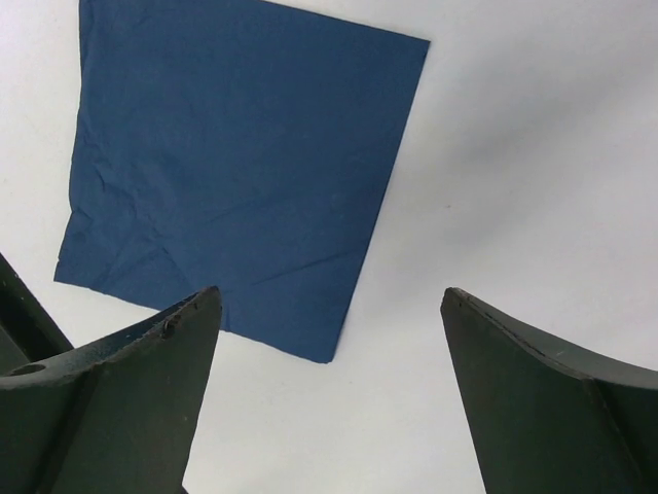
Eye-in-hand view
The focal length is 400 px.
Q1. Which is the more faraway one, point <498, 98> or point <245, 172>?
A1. Point <245, 172>.

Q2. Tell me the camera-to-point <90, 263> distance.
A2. 28.3 cm.

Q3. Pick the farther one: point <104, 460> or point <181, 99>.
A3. Point <181, 99>.

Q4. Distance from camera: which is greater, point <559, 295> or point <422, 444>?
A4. Point <422, 444>.

